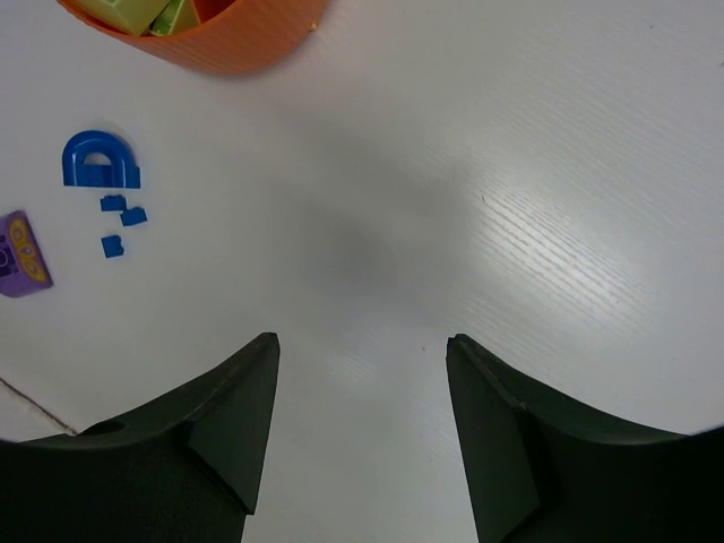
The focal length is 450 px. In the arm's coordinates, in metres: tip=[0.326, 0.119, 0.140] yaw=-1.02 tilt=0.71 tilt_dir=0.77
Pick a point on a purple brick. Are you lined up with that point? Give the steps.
Purple brick: at (23, 255)
Where the gripper would land if lowered straight down: (407, 272)
Offset right in the image ~ -0.289 m
Offset up in the image ~ 0.010 m
Image right, in the arm's axes = (cos(yaw), sin(yaw)) = (cos(-1.02), sin(-1.02)) = (0.523, -0.852)
Image up, in the arm's axes = (-sin(yaw), cos(yaw)) = (0.852, 0.523)
Move = offset right * image right + offset up * image up = -0.289 * (0.523, -0.852) + 0.010 * (0.852, 0.523) = (-0.143, 0.251) m
Target = tip + move = (0.326, 0.119) + (-0.143, 0.251) = (0.183, 0.370) m
Length of the move = sqrt((-0.143)**2 + 0.251**2) = 0.289 m
Lined up (within 0.02 m)? 0.289 >= 0.02, so no
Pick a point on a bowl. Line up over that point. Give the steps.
Bowl: at (226, 40)
Where the gripper would land if lowered straight down: (407, 272)
Offset right in the image ~ -0.082 m
Offset up in the image ~ 0.126 m
Image right, in the arm's axes = (cos(yaw), sin(yaw)) = (cos(-1.02), sin(-1.02)) = (0.523, -0.852)
Image up, in the arm's axes = (-sin(yaw), cos(yaw)) = (0.852, 0.523)
Move = offset right * image right + offset up * image up = -0.082 * (0.523, -0.852) + 0.126 * (0.852, 0.523) = (0.064, 0.136) m
Target = tip + move = (0.326, 0.119) + (0.064, 0.136) = (0.390, 0.255) m
Length of the move = sqrt(0.064**2 + 0.136**2) = 0.150 m
Already lined up (within 0.02 m)? 0.150 >= 0.02, so no
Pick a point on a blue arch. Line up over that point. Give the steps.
Blue arch: at (98, 161)
Where the gripper would land if lowered straight down: (407, 272)
Offset right in the image ~ -0.222 m
Offset up in the image ~ 0.078 m
Image right, in the arm's axes = (cos(yaw), sin(yaw)) = (cos(-1.02), sin(-1.02)) = (0.523, -0.852)
Image up, in the arm's axes = (-sin(yaw), cos(yaw)) = (0.852, 0.523)
Move = offset right * image right + offset up * image up = -0.222 * (0.523, -0.852) + 0.078 * (0.852, 0.523) = (-0.050, 0.230) m
Target = tip + move = (0.326, 0.119) + (-0.050, 0.230) = (0.276, 0.349) m
Length of the move = sqrt((-0.050)**2 + 0.230**2) = 0.235 m
Already lined up (within 0.02 m)? 0.235 >= 0.02, so no
